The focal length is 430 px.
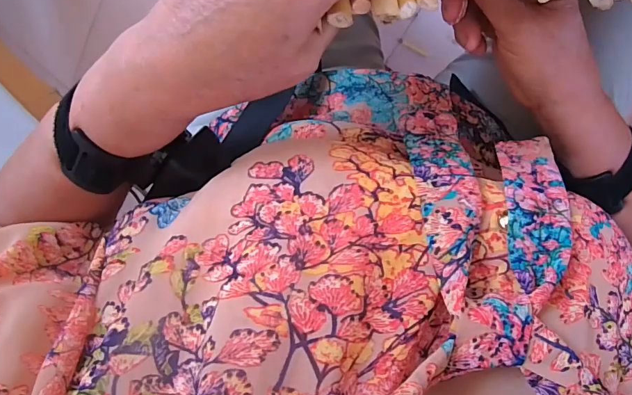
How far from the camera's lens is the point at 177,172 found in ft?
0.677

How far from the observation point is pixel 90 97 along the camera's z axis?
0.578 feet

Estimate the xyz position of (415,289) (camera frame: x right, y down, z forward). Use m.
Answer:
(0.037, 0.037, 0.161)

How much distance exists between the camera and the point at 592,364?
144mm

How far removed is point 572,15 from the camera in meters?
0.181

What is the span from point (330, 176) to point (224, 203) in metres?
0.047

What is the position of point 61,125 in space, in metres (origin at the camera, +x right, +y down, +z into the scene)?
(-0.132, -0.031, 0.191)

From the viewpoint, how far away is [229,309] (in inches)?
5.85

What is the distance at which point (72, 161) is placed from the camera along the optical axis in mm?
195

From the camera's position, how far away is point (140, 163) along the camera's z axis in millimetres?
217

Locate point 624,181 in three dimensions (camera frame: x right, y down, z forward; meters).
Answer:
(0.200, -0.001, 0.228)

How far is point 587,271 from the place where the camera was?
0.547 feet

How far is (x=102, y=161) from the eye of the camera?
19.3 centimetres
